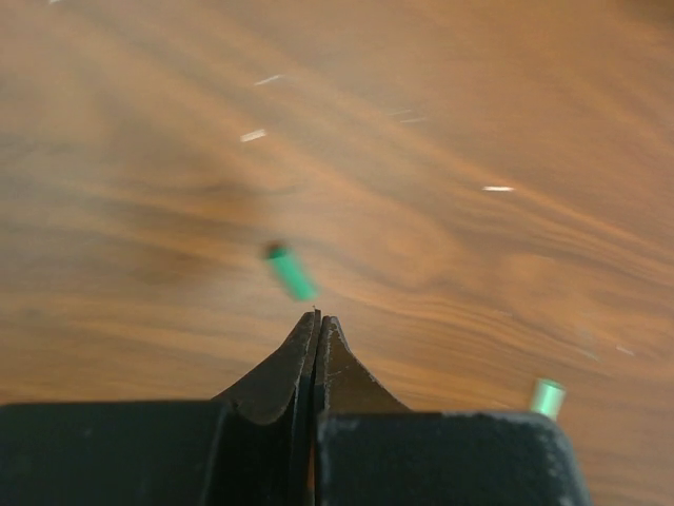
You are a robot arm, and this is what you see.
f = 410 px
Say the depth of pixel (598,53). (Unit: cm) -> 25 cm
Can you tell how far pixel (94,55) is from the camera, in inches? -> 6 in
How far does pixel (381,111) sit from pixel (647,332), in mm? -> 314 mm
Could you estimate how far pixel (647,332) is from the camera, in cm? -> 35 cm
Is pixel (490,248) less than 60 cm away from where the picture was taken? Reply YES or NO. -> YES
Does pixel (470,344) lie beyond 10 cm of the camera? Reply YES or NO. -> YES
